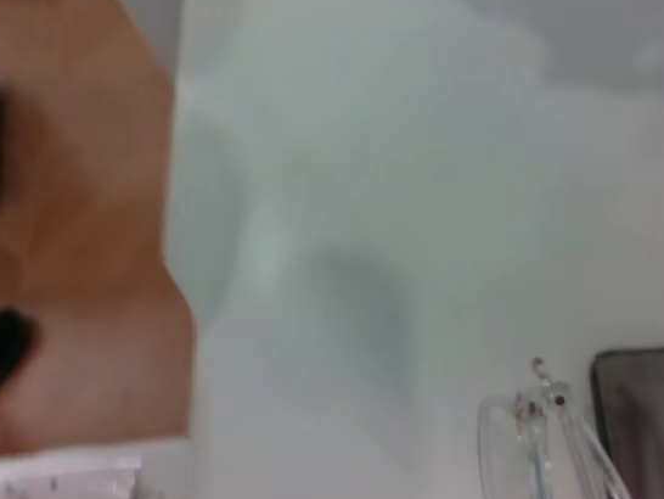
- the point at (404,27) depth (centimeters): 46.8
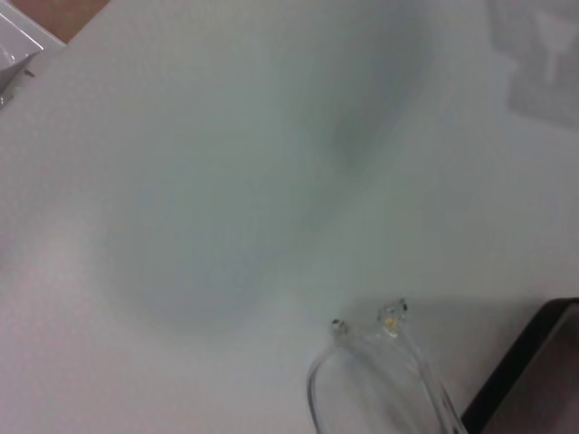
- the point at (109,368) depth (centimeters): 18.6
